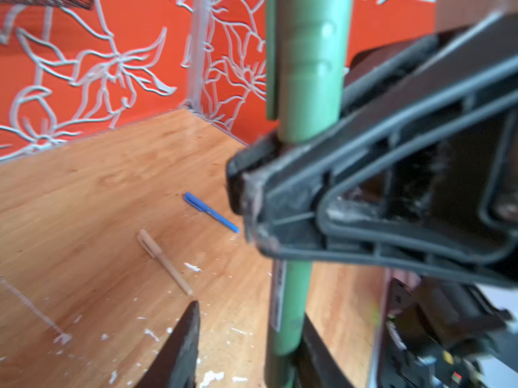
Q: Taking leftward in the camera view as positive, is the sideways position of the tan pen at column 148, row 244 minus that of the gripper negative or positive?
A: Positive.
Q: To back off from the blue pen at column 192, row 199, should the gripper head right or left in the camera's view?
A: Right.
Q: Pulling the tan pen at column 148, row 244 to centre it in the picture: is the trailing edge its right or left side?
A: Left.
